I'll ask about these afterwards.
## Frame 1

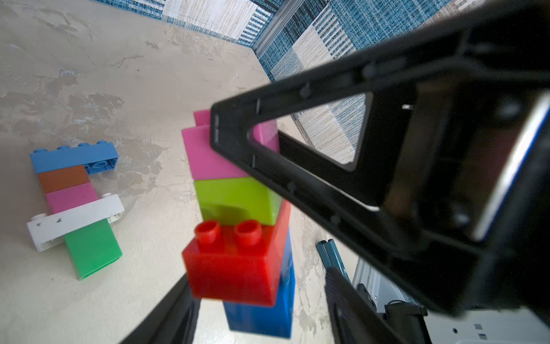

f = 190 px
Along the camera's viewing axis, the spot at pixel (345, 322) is 8 cm out.
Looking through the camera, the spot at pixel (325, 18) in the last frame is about 58 cm away.
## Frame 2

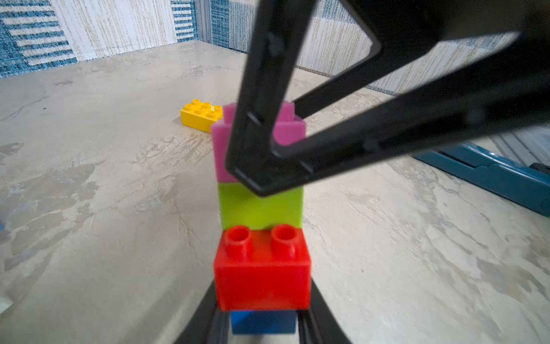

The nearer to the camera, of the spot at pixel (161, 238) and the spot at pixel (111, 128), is the spot at pixel (161, 238).
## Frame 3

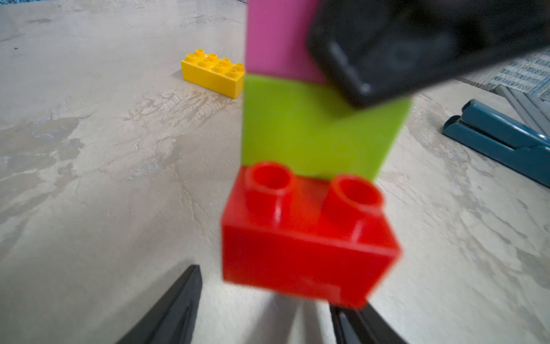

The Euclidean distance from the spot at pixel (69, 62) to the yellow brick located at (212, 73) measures 14 cm.
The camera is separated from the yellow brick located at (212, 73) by 20 cm.
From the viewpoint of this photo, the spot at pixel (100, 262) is 9 cm away.
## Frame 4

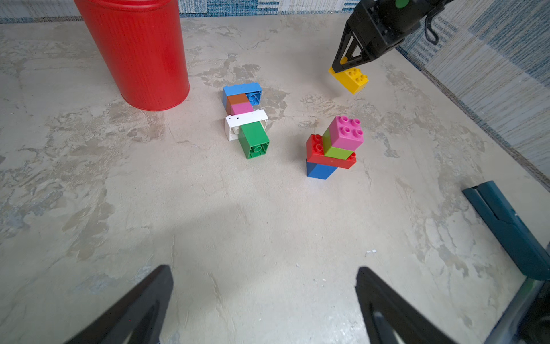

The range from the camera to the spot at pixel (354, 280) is 24 cm.
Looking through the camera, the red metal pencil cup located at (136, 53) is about 23 cm away.
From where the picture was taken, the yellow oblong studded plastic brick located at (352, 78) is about 36 cm away.
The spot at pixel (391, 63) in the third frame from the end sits 9 cm from the camera.
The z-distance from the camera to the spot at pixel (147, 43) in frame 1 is 36 cm.
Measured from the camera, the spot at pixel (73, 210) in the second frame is 15 cm away.
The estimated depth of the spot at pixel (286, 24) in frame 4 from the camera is 52 cm.
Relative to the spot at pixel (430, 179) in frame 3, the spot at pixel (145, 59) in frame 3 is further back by 4 cm.
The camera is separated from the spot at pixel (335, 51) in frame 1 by 58 cm.
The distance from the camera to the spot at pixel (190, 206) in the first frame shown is 28 cm.
